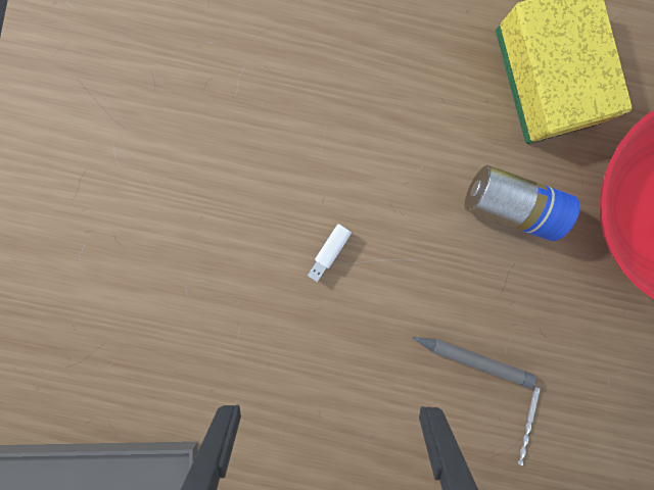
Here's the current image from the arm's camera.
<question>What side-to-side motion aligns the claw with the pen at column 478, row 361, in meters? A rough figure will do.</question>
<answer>From here, 0.10 m right.</answer>
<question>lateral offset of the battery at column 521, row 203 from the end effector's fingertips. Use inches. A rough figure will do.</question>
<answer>Best guess: 5 in right.</answer>
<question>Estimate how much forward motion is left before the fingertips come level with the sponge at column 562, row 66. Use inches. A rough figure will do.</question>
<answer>Approx. 6 in.</answer>
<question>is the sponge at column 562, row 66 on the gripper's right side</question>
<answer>yes</answer>
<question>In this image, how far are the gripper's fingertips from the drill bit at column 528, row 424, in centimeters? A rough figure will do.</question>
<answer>Roughly 20 cm.</answer>
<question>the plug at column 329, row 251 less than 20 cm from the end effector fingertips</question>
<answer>yes</answer>
